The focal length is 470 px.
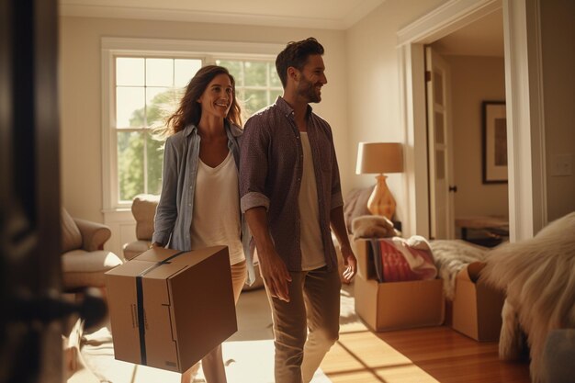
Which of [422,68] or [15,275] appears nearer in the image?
[15,275]

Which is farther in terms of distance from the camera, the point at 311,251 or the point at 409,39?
the point at 409,39

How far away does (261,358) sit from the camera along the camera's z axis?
290cm

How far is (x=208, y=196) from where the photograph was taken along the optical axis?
194cm

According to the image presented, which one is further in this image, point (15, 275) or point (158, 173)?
point (158, 173)

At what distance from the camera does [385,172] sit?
438cm

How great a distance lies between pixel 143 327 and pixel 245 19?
4850mm

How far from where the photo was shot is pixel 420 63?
14.4 ft

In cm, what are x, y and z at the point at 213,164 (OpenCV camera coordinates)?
(-31, -11, 200)

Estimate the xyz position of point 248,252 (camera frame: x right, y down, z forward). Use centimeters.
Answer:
(-16, 25, 198)

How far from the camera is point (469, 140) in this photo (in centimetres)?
644

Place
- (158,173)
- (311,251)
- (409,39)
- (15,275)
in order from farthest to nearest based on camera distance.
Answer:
(158,173) > (409,39) > (311,251) > (15,275)

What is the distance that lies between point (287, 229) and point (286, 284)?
0.73ft

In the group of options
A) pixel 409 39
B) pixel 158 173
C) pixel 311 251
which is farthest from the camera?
pixel 158 173

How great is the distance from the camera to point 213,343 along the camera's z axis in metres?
1.63

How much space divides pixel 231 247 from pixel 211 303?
0.39 metres

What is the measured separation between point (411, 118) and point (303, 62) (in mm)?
2790

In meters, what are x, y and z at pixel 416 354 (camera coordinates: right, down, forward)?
(0.78, 0.99, 2.87)

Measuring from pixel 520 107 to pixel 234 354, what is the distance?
2.36 metres

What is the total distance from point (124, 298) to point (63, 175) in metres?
4.46

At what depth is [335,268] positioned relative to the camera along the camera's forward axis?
6.21 ft

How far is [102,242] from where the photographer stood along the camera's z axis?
437 cm

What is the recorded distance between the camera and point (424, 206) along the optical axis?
441cm
